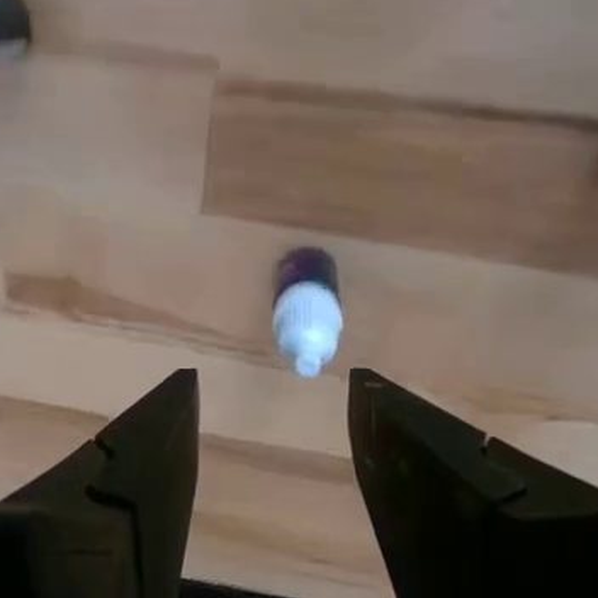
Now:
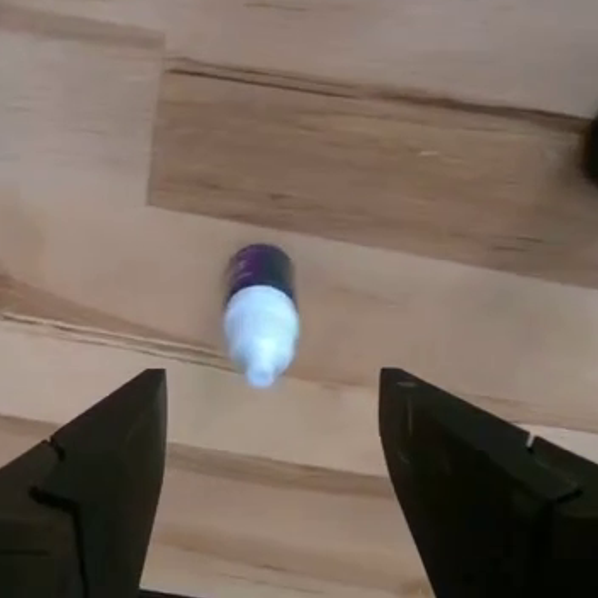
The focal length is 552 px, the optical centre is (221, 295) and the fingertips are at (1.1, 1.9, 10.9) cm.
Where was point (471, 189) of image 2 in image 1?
[508, 191]
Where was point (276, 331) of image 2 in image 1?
[321, 329]
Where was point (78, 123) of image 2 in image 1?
[141, 140]
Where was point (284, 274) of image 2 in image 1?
[330, 275]
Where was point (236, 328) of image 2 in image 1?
[284, 327]
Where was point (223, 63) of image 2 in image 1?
[272, 83]
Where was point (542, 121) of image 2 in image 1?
[576, 126]
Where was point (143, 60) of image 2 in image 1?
[198, 82]
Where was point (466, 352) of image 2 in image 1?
[505, 349]
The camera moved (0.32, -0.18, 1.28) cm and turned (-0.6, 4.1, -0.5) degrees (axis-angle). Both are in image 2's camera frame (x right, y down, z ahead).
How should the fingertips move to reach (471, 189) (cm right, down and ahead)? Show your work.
Match in image 1: (508, 191)
Lens distortion: small, but the shift is too small to rely on once the turn is undone
Depth by eye ≈ 13.8 cm
Right of the camera = (x − centre x) × depth / focal length = (471 − 221) × 13.8 / 552 = 6.2 cm
Down from the camera = (y − centre y) × depth / focal length = (189 − 295) × 13.8 / 552 = -2.7 cm
Offset = (right, down, depth) − fingertips = (6.2, -2.7, 13.8) − (1.1, 1.9, 10.9) = (5.1, -4.6, 2.9) cm
Between the fingers? no
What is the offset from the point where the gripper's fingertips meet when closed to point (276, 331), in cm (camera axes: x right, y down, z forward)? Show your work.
Match in image 1: (321, 329)
Lens distortion: small
With the camera's turn undone = (321, 329) rotated by (0.6, -4.1, 0.5) degrees = (280, 324)
Parallax in y = 324 − 331 = -7 px, too small to triangulate
Depth by eye ≈ 12.4 cm
Right of the camera = (x − centre x) × depth / focal length = (276 − 221) × 12.4 / 552 = 1.2 cm
Down from the camera = (y − centre y) × depth / focal length = (331 − 295) × 12.4 / 552 = 0.8 cm
Offset = (right, down, depth) − fingertips = (1.2, 0.8, 12.4) − (1.1, 1.9, 10.9) = (0.1, -1.1, 1.5) cm
Between the fingers? no
